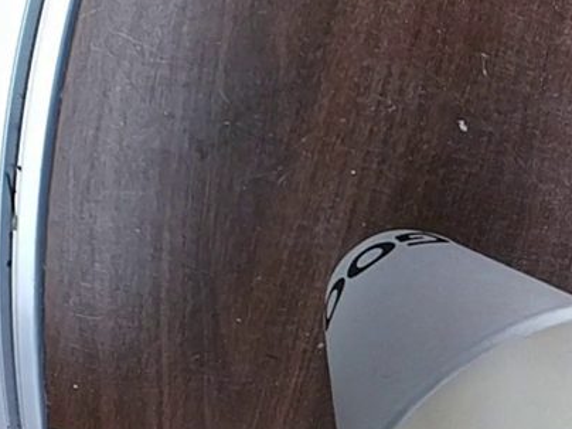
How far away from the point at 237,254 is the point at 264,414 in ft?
0.248

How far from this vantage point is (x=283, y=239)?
7.20 inches

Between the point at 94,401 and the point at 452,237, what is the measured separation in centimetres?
17.2

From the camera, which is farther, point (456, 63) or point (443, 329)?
point (456, 63)

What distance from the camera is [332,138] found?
175mm

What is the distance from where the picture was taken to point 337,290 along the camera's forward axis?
0.169 m

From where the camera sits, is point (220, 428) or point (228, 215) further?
point (220, 428)

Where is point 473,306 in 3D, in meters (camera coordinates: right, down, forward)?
(0.038, 0.019, 0.091)

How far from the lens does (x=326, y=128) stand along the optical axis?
17.5 centimetres

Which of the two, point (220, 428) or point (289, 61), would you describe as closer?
point (289, 61)

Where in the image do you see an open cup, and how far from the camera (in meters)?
[493,401], 0.149 meters

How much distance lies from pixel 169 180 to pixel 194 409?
0.330ft

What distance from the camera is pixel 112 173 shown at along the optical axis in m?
0.172

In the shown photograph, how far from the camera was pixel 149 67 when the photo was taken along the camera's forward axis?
165 mm

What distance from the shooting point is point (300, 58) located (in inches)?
6.61

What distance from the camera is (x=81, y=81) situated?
16.3cm

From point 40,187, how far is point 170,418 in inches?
4.44

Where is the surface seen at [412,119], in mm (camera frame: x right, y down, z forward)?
(48, -36, 176)

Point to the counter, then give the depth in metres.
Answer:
(295, 88), 0.170 metres
